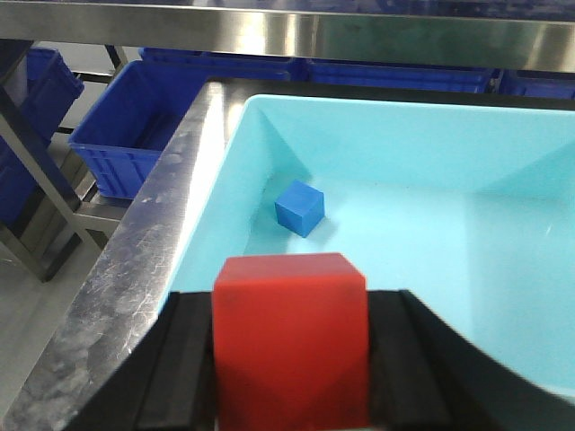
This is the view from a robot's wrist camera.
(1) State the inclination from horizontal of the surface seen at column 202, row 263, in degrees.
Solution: About 87 deg.
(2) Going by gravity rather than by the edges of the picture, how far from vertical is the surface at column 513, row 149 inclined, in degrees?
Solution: About 3 deg.
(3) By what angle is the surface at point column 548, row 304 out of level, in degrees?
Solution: About 1 deg.
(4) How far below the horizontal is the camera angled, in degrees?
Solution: About 51 deg.
